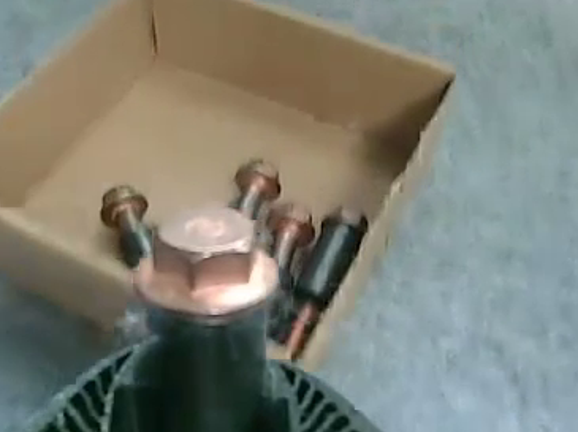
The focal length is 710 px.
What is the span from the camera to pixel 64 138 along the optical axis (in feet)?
1.040

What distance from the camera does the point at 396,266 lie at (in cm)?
29.6

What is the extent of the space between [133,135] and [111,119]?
0.016 meters

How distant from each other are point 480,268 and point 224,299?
8.43 inches

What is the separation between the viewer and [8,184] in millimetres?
293

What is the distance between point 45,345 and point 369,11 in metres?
0.250

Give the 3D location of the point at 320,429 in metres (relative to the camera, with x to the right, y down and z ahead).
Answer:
(0.005, 0.031, 0.104)

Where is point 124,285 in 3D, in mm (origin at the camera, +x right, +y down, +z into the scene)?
(-53, 23, 228)

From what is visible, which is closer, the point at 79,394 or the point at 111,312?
the point at 79,394

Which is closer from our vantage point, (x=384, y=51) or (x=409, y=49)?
(x=384, y=51)

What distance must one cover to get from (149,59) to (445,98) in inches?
6.05

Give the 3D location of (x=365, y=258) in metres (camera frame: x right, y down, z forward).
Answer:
(0.026, 0.015, 0.250)

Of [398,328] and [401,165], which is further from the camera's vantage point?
[401,165]

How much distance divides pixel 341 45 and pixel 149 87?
0.102m

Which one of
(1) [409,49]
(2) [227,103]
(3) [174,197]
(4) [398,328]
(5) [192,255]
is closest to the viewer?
(5) [192,255]

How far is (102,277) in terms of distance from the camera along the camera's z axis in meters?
0.230

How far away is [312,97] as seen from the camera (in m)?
0.337

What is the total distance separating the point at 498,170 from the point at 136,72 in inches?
7.02

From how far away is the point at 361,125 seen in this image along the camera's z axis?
0.334 metres

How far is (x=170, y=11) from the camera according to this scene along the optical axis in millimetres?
339

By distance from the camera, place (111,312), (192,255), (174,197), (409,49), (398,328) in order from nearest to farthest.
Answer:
(192,255) → (111,312) → (398,328) → (174,197) → (409,49)

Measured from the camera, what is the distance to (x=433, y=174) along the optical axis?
327 millimetres

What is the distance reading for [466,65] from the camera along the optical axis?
374 mm
